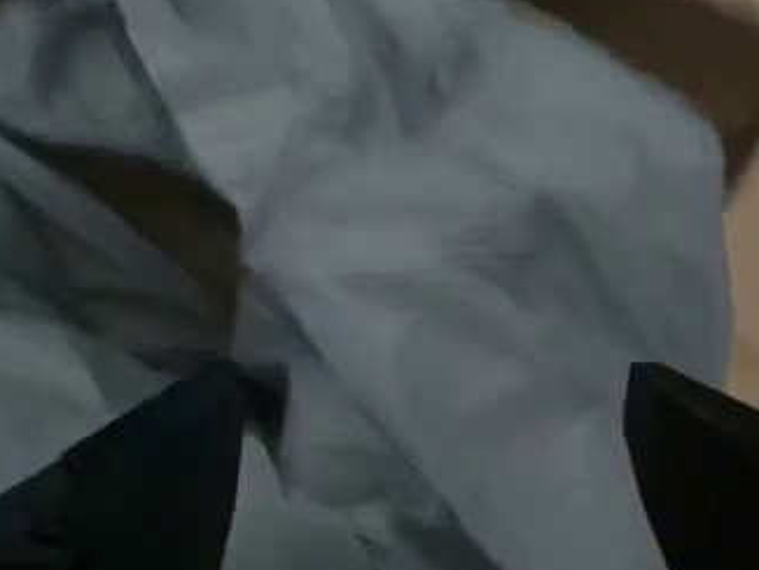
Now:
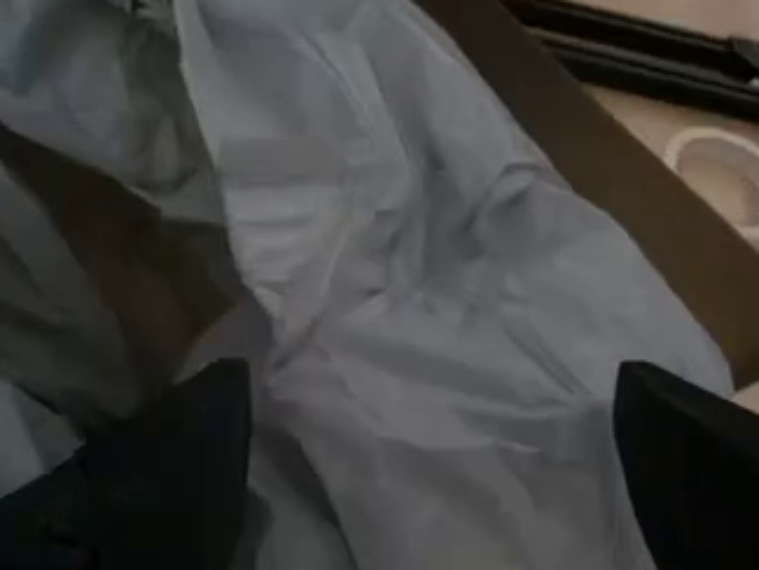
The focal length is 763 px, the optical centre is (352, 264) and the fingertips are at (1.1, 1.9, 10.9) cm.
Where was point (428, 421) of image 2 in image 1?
[383, 251]
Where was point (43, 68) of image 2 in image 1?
[56, 84]
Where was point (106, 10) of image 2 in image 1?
[94, 19]
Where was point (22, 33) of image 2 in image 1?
[30, 62]
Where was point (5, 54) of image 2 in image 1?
[22, 83]
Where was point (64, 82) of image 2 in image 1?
[79, 89]
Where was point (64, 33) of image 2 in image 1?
[67, 50]
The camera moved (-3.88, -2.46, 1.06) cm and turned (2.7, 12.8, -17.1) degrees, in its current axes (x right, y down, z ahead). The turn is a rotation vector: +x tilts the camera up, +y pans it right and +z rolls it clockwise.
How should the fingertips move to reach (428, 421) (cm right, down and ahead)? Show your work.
Same point in image 1: (383, 251)
Lens distortion: small
With the camera's turn undone = (383, 251) rotated by (-2.7, -12.8, 17.1) degrees = (211, 271)
Shift in x = 211 - 428 = -217 px
Pixels from centre = 211 - 352 = -141 px
Depth = (focal length · move right - pixels from centre · move ahead) / shift = (763 · (-3.88) - (-141) · 1.06) / (-217) = (-2960.44 - (-149.46)) / (-217) = -2810.98 / (-217) = 13.0 cm
Right of the camera = (x - centre x) · depth / focal length = (428 - 352) · 13.0 / 763 = 1.3 cm
Down from the camera = (y - centre y) · depth / focal length = (421 - 264) · 13.0 / 763 = 2.7 cm
From the fingertips = (right, down, depth) - fingertips = (1.3, 2.7, 13.0) - (1.1, 1.9, 10.9) = (0.2, 0.8, 2.1) cm
If I closed now, would that point be between the fingertips? no
